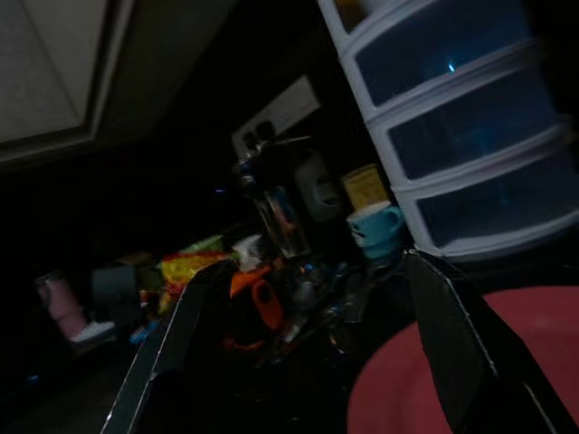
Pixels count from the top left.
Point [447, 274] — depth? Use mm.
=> 85 mm
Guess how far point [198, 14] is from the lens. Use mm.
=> 665 mm
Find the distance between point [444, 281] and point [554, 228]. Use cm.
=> 43.5 cm
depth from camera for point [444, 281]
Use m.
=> 0.083 m
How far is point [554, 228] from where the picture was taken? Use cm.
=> 42.3 cm
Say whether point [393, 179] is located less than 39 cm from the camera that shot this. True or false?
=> false
